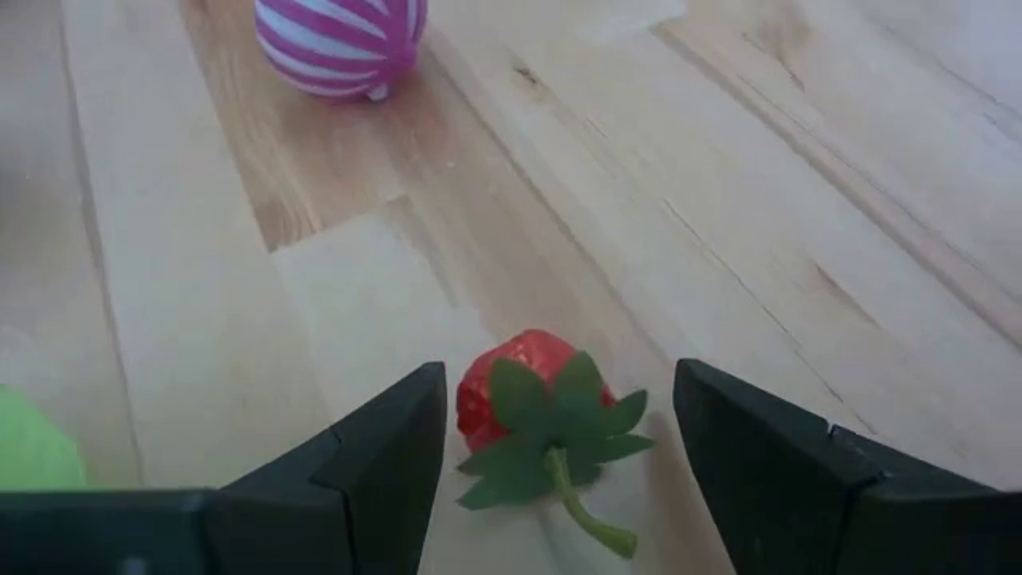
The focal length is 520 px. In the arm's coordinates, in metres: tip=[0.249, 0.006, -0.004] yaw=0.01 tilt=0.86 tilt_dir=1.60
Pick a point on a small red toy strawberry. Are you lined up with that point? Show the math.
Small red toy strawberry: pixel (519, 392)
Spot straight below the gripper: (562, 380)
Error right in the picture ≈ -0.008 m
Error up in the picture ≈ -0.004 m
Picture right, in the arm's axes = (cos(yaw), sin(yaw)) = (cos(0.01), sin(0.01)) = (1.000, 0.010)
Picture up, in the arm's axes = (-sin(yaw), cos(yaw)) = (-0.010, 1.000)
Move = error right × picture right + error up × picture up = -0.008 × (1.000, 0.010) + (-0.004) × (-0.010, 1.000) = (-0.008, -0.004) m
New position = tip + move = (0.249, 0.006) + (-0.008, -0.004) = (0.241, 0.002) m
Length of the move = √((-0.008)² + (-0.004)²) = 0.009 m
Lined up (within 0.02 m)? 0.009 < 0.02, so yes
